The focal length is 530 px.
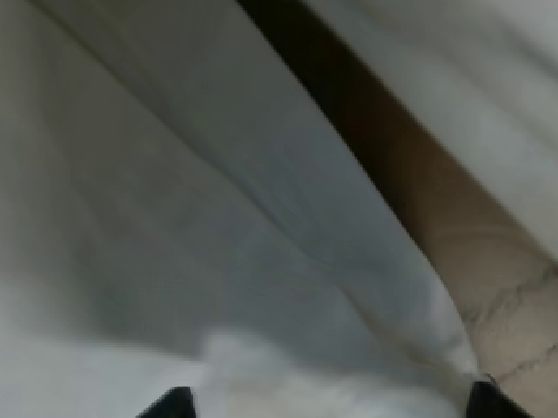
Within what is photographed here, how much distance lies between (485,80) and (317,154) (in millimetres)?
32

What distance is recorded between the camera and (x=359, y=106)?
0.094 metres

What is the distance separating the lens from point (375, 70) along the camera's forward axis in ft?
0.300

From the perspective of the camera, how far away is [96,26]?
9.5cm

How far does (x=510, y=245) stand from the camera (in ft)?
0.325

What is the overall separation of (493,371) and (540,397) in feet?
0.043

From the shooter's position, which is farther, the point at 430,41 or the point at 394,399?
the point at 394,399

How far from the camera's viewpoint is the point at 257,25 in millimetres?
92

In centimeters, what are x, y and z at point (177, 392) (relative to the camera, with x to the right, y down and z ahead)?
(-1.7, 3.1, 8.9)

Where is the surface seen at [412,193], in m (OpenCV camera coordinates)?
(0.025, -0.003, 0.098)

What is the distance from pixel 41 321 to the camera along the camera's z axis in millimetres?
112

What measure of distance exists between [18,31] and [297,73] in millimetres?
48

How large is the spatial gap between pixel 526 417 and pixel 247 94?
70 millimetres

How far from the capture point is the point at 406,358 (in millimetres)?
105

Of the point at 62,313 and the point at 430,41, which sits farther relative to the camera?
the point at 62,313

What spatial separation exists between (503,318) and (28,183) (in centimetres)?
9.7

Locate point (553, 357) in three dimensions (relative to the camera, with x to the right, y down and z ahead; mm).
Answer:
(58, 31, 105)

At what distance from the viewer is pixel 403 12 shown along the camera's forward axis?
86 mm

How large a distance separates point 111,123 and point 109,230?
0.068 ft

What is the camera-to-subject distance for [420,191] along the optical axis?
0.321 ft
